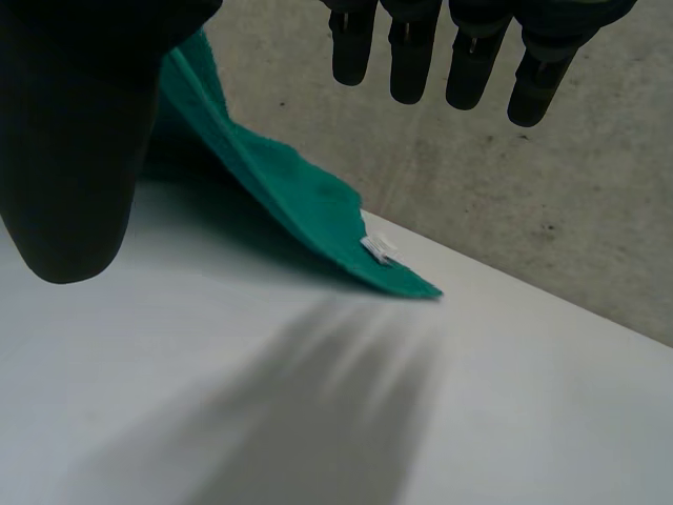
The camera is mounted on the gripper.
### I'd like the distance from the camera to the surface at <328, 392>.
22.7 centimeters

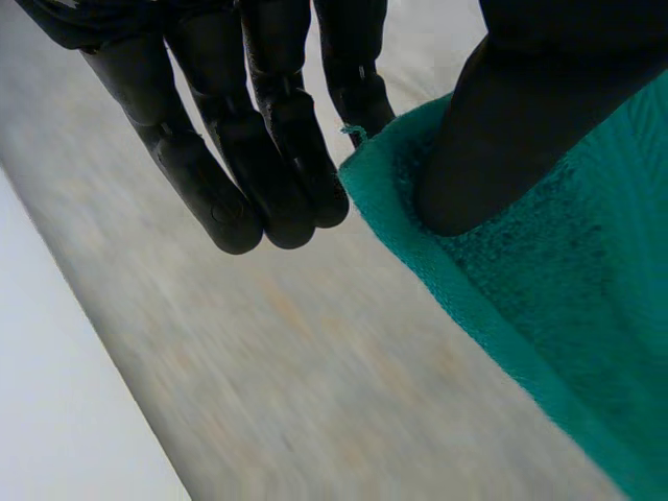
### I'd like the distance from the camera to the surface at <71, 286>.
63.6 centimeters

